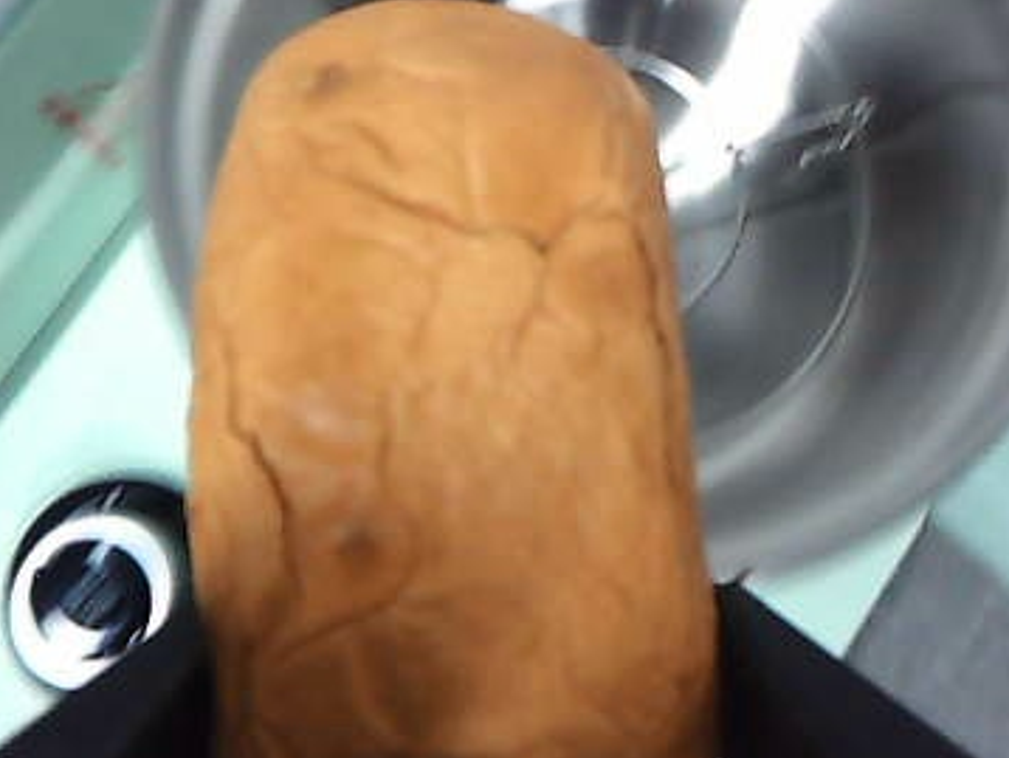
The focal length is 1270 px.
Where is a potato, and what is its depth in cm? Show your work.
Pixel: (449, 471)
Edges: (188, 494), (690, 450)
Span in the image = √((690 − 188)² + (494 − 450)²) = 504 px
Actual span ≈ 4.2 cm
Distance from the camera = focal length × actual span / span in the image = 1270 × 4.2 / 504 = 10.6 cm
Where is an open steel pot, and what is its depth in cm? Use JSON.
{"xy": [894, 77], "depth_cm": 23.6}
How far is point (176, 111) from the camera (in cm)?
21.2
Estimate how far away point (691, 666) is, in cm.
10.3
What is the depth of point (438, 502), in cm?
10.0
